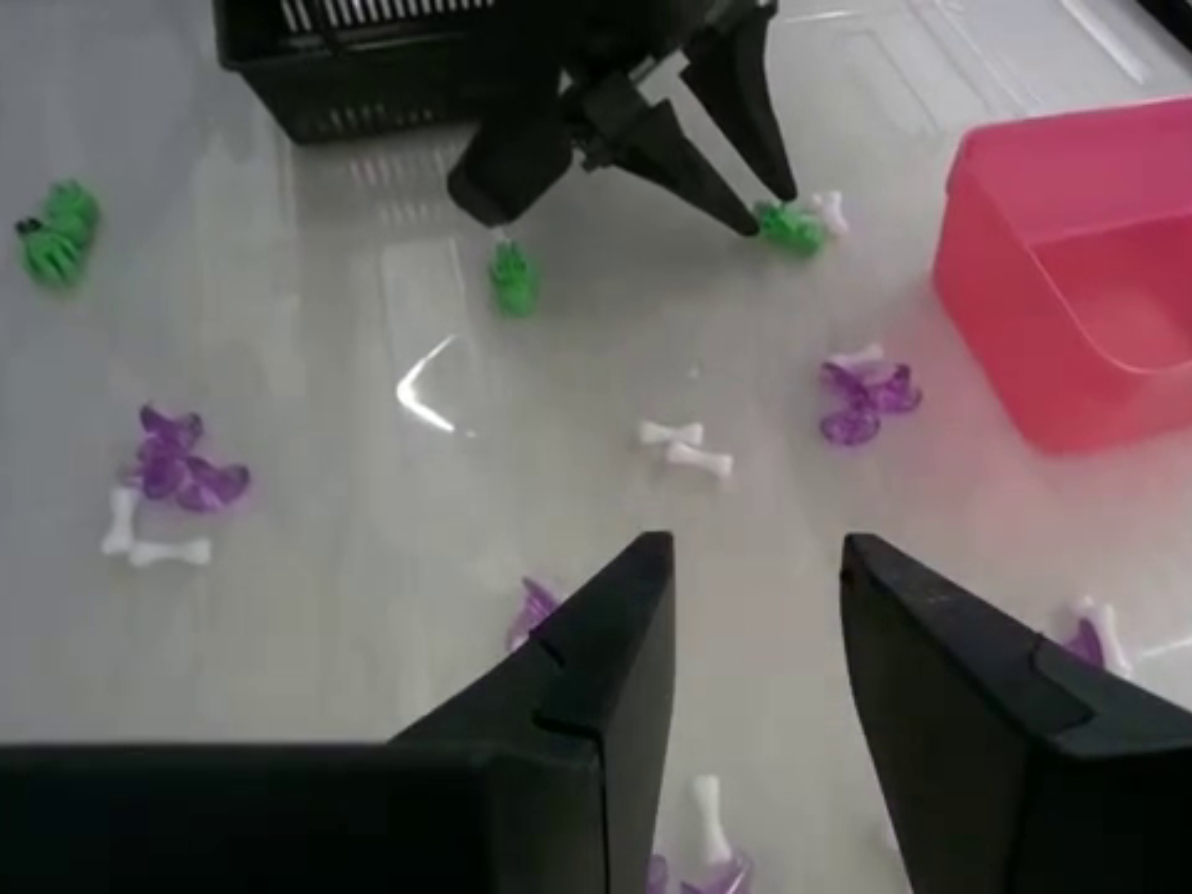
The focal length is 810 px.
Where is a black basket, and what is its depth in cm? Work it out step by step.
Location: (361, 65)
Endpoints: (232, 72), (510, 72)
Size in pixels = 510 − 232 = 278 px
Real size ≈ 11.7 cm
Depth = focal length × real size / size in pixels = 810 × 11.7 / 278 = 34.1 cm
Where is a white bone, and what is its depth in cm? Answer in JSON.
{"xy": [708, 460], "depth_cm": 30.6}
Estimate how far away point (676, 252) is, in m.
0.36
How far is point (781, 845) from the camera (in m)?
0.24
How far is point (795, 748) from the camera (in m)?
0.25
